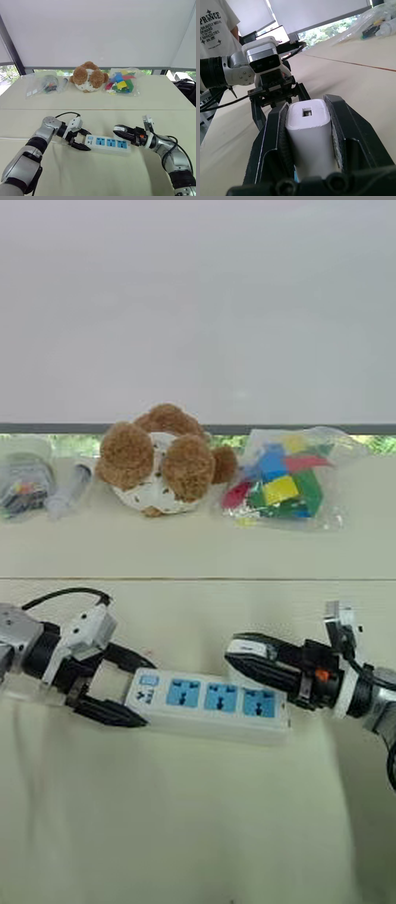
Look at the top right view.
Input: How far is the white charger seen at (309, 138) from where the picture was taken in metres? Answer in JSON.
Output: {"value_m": 0.07}
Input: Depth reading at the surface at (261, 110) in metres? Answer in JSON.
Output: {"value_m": 0.22}
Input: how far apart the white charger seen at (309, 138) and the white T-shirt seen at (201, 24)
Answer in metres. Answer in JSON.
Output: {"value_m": 1.25}
